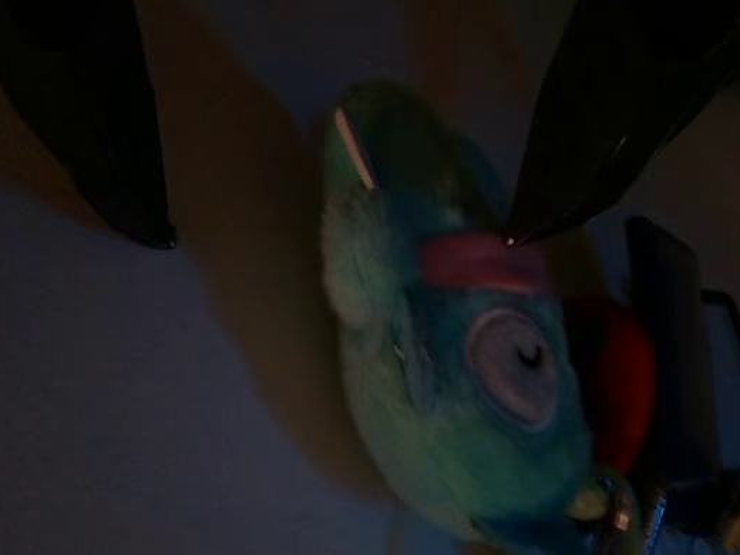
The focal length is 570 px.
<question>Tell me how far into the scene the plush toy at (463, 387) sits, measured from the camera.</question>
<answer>0.099 meters</answer>
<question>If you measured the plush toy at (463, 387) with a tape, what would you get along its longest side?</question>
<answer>0.091 meters</answer>
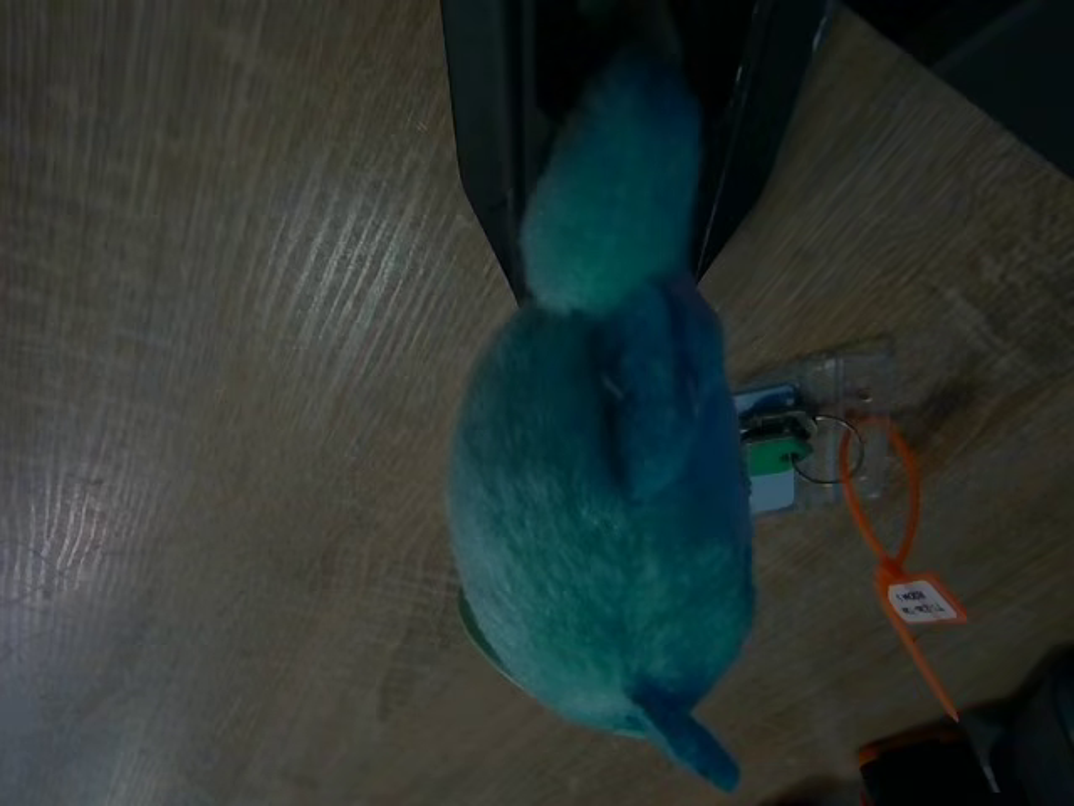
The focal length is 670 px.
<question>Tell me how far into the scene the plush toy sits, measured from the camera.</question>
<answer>0.067 meters</answer>
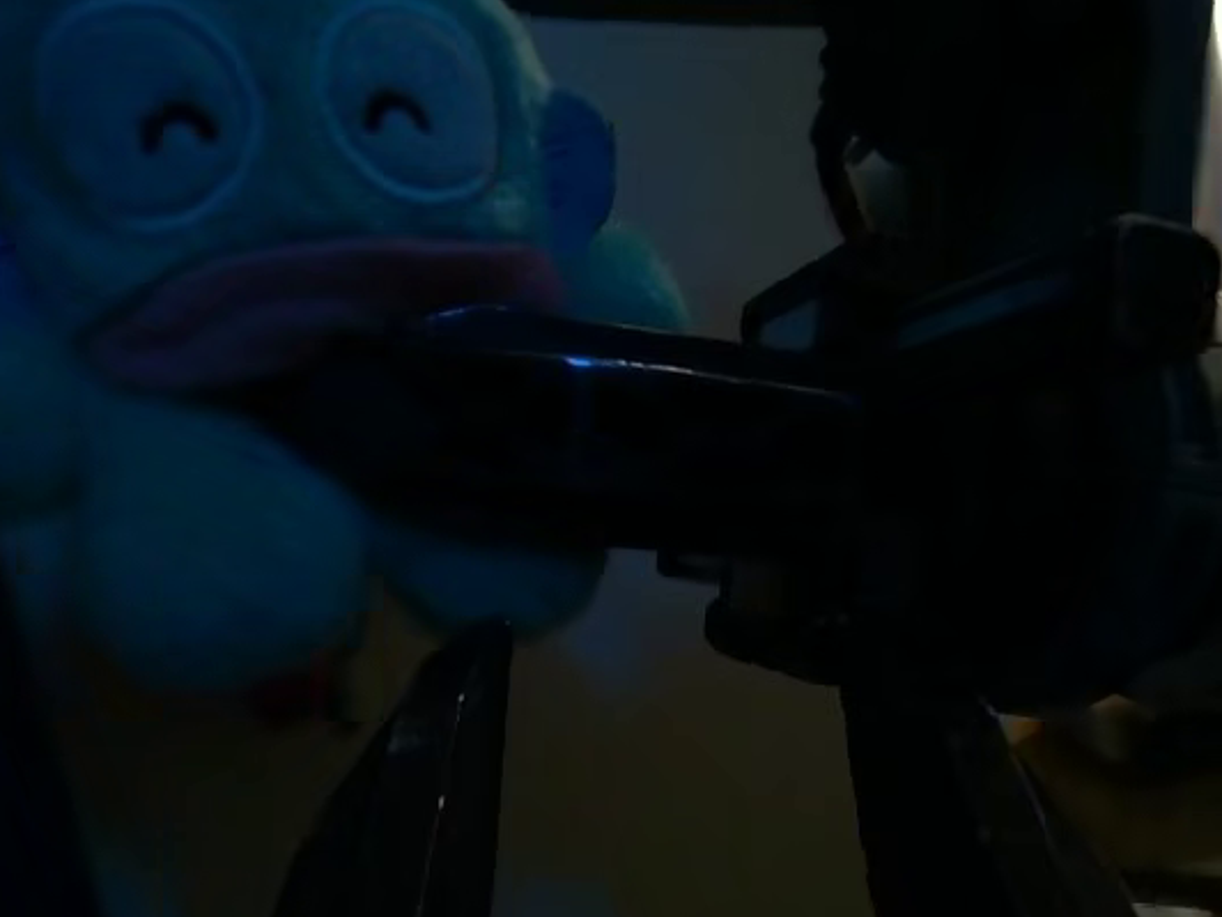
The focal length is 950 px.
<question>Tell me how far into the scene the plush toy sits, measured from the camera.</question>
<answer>0.104 meters</answer>
